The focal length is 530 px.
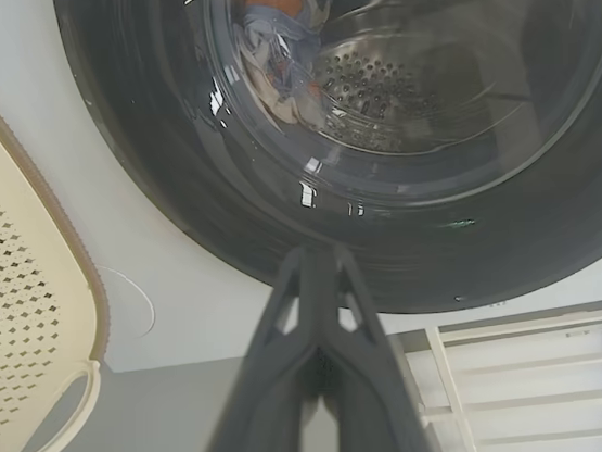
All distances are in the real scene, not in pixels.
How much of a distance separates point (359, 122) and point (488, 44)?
124 millimetres

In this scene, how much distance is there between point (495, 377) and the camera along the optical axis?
168.5 centimetres

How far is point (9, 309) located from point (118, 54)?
10.70 inches

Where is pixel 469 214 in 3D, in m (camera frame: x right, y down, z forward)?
(0.138, -0.009, 0.427)

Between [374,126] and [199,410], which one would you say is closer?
[374,126]

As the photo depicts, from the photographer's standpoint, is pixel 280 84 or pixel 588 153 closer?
pixel 588 153

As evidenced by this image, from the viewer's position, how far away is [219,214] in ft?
1.47

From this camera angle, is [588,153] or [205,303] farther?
[205,303]

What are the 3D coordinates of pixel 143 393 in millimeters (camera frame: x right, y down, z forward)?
(-206, 223, 726)

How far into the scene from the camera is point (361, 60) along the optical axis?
0.43 metres

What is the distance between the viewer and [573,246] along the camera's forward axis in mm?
401

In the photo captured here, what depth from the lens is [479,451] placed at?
182.9 cm

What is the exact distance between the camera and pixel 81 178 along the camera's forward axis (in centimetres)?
48.7

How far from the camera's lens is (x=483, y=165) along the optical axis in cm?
42.6

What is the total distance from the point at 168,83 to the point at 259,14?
0.10 metres

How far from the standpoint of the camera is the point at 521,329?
1.55 metres

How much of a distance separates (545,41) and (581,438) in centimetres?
177.9
